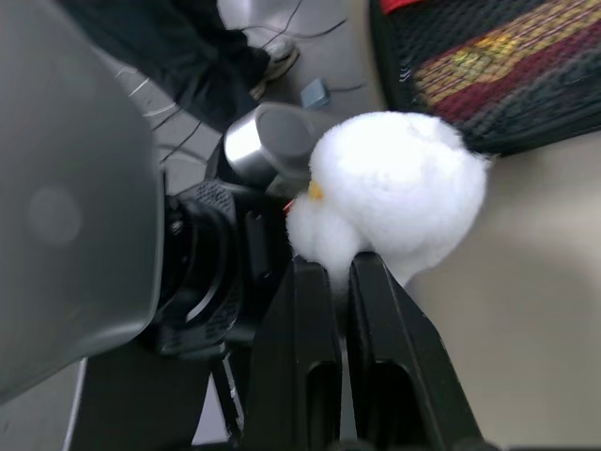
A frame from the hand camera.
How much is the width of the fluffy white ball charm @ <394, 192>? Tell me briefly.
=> The real-world width of the fluffy white ball charm @ <394, 192> is close to 45mm.
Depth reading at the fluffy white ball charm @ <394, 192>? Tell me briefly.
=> The fluffy white ball charm @ <394, 192> appears at a camera distance of 77mm.
